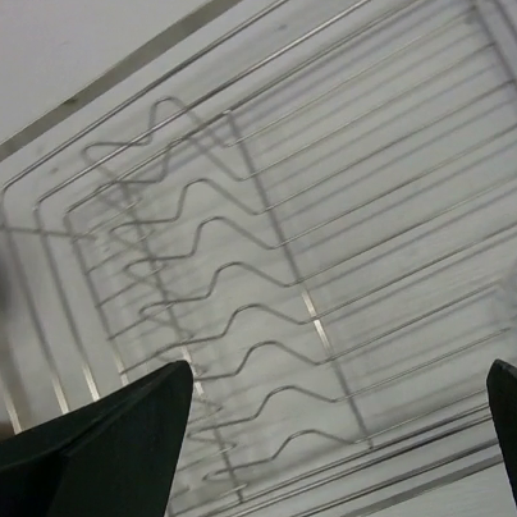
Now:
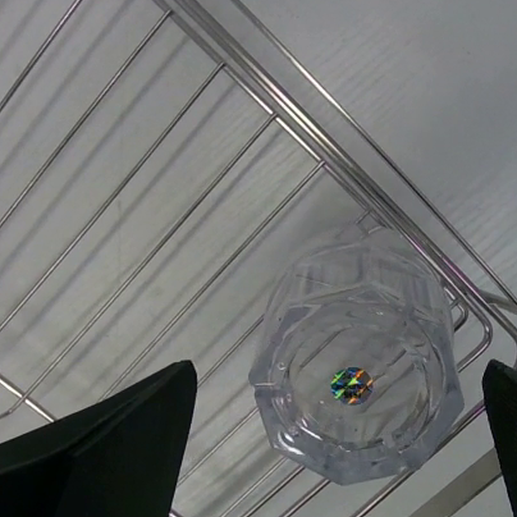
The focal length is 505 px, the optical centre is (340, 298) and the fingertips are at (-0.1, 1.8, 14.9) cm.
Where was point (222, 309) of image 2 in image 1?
[465, 272]
